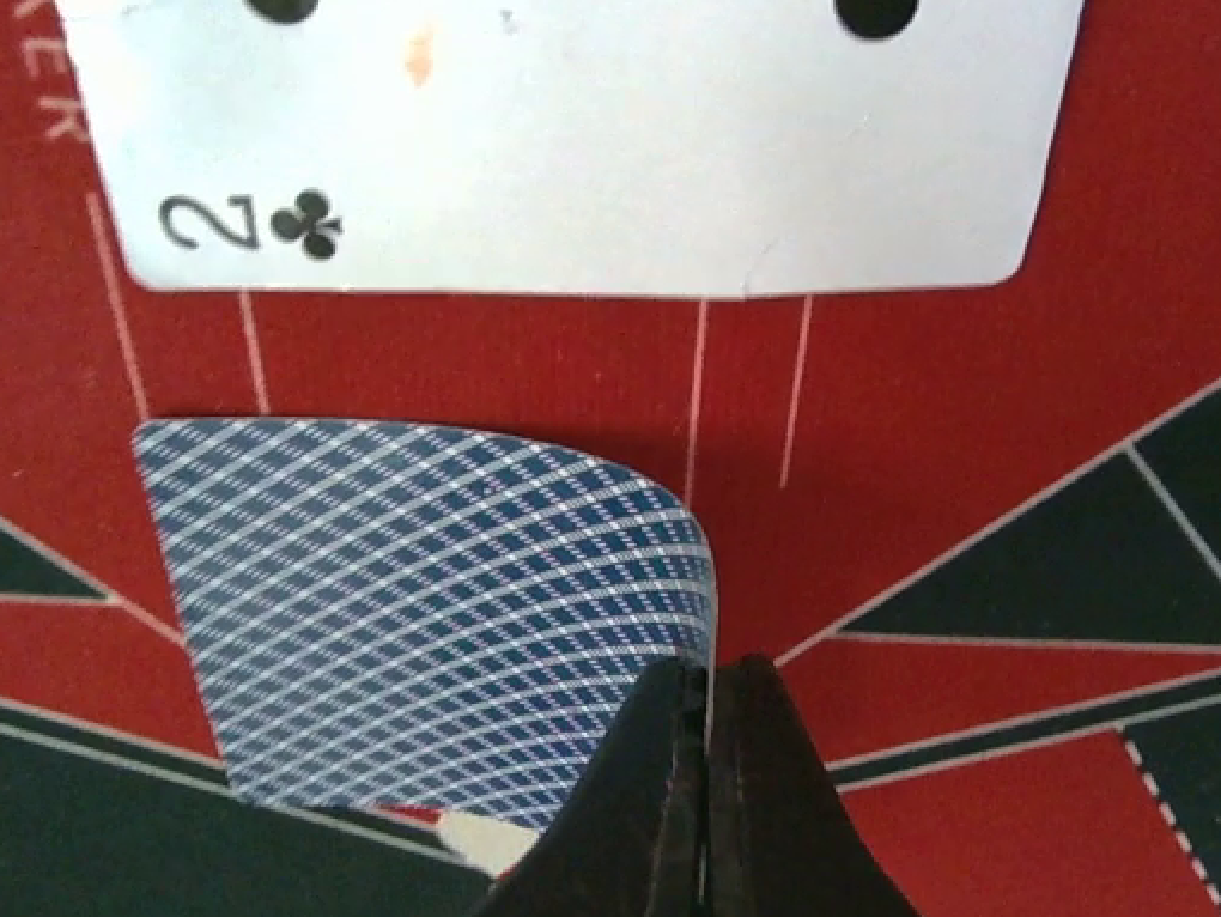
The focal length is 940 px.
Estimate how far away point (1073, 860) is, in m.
0.138
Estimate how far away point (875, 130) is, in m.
0.083
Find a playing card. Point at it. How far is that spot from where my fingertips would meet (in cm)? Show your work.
Where the fingertips would meet: at (715, 693), depth ≈ 9.6 cm
Playing card: at (623, 49), depth ≈ 8.0 cm
Forward = object depth - fingertip depth = 8.0 - 9.6 = -1.6 cm
Right of the fingertips ≈ -0.8 cm
Down from the fingertips ≈ -6.0 cm
Total distance = √(forward² + right² + down²) = √((-1.6)² + (-0.8)² + (-6.0)²) = 6.3 cm
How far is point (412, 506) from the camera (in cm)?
10.1
